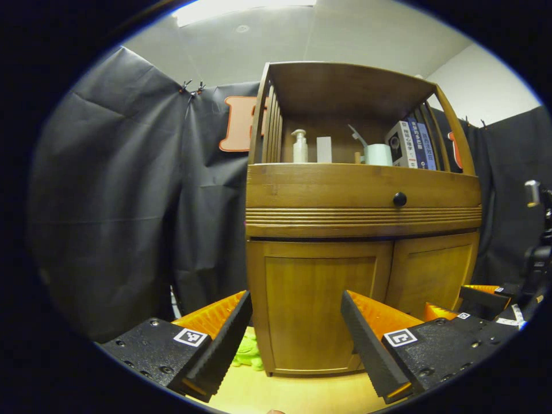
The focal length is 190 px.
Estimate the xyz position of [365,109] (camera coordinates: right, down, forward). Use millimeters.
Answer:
(342, -448, 575)

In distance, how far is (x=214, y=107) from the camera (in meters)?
0.71

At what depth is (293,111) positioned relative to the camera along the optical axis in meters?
0.67

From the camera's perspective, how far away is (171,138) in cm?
60.2

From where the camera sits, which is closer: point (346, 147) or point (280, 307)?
point (280, 307)

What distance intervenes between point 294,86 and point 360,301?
68.5 centimetres

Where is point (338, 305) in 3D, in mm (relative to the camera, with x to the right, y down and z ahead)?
(115, 219, 295)

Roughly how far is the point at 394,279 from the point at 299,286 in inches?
7.38

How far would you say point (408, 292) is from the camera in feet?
0.88

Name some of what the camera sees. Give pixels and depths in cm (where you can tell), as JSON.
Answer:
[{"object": "pump bottle", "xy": [299, 146], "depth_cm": 55.1}, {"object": "light wooden floor", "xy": [298, 394]}, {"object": "black stand", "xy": [540, 253]}, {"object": "green toy", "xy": [246, 351]}]

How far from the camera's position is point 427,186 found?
26.7cm

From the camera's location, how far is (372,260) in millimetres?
290

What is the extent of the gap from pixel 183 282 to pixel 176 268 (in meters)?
0.07

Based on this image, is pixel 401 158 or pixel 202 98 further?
pixel 202 98

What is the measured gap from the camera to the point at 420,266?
0.881ft

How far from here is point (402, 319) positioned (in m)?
0.07

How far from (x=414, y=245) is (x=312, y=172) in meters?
0.25

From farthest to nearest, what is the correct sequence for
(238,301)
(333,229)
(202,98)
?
(202,98), (333,229), (238,301)
